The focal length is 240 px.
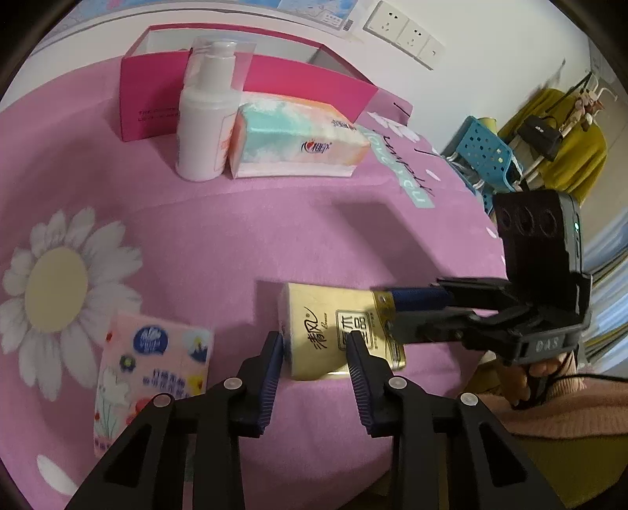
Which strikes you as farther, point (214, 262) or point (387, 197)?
point (387, 197)

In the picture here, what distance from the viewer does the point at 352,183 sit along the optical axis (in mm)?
241

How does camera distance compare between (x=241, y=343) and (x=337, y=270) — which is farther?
(x=337, y=270)

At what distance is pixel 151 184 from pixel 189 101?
0.07m

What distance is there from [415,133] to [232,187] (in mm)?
499

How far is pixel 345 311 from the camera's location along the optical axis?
0.425 ft

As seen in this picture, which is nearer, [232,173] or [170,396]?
[170,396]

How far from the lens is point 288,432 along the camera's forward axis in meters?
0.11

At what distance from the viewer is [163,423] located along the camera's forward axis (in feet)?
0.17

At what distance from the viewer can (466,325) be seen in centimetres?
11.0

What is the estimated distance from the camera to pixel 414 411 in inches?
2.34

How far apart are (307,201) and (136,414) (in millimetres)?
190

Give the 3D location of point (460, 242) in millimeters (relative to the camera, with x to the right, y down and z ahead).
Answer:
(202, -43, 289)

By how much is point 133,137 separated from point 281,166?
0.519 ft

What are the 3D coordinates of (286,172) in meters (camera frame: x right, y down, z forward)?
(-0.025, -0.088, 0.197)

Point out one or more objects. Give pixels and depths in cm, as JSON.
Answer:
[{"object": "pink floral tissue pack", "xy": [152, 372], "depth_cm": 7.4}, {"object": "gold tissue pack", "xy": [337, 329], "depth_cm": 12.3}, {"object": "blue basket", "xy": [488, 153], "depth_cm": 59.6}, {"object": "white pump bottle", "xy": [207, 117], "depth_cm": 12.3}, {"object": "pastel tissue pack", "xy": [297, 140], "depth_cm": 16.8}, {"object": "cloth", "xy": [274, 226], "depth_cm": 17.3}]

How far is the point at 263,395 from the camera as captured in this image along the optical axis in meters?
0.07

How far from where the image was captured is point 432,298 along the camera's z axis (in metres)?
0.16
